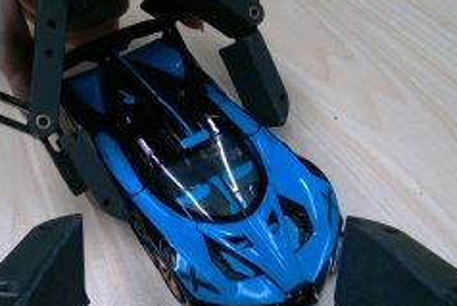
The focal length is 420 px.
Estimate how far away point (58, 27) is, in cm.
14.4
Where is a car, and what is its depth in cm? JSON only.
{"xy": [235, 216], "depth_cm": 14.5}
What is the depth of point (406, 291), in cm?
7.4
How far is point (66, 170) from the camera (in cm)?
15.8
